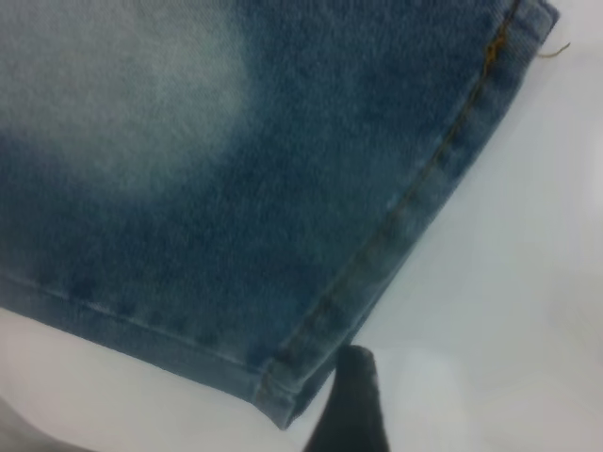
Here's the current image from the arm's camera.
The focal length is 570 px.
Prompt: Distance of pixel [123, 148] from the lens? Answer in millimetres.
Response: Estimated at 221 mm.

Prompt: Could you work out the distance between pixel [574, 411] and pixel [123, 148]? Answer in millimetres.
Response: I'd say 208 mm.

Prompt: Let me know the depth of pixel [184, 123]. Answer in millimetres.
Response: It's 218 mm away.

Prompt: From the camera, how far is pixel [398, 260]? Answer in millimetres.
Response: 223 mm, roughly.

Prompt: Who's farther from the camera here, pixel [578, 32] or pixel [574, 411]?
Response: Probably pixel [574, 411].

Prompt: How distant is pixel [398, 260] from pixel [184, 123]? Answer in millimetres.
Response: Around 97 mm.

